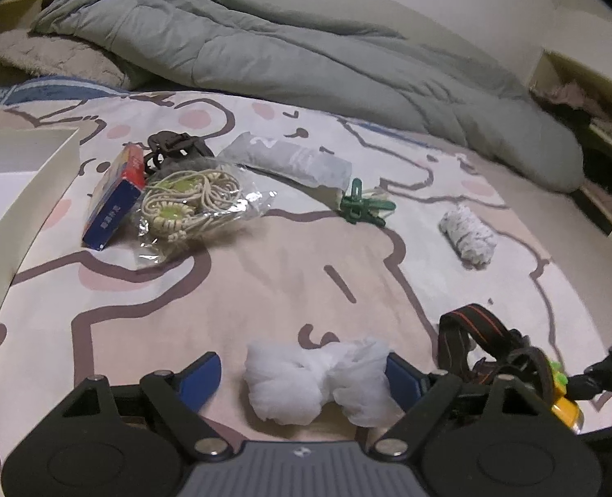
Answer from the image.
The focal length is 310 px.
[request] Please estimate how far the surface at [189, 207] lies from the surface at [218, 188].
[1] 26 mm [2] 46 mm [3] 81 mm
[reply] 1
[request] The surface at [189, 207]: more than 310 mm from the lens or not?
[1] No [2] Yes
[reply] 1
[request] Which is nearer to us in this shot, the surface at [514, 242] or the surface at [54, 303]?
[1] the surface at [514, 242] [2] the surface at [54, 303]
[reply] 2
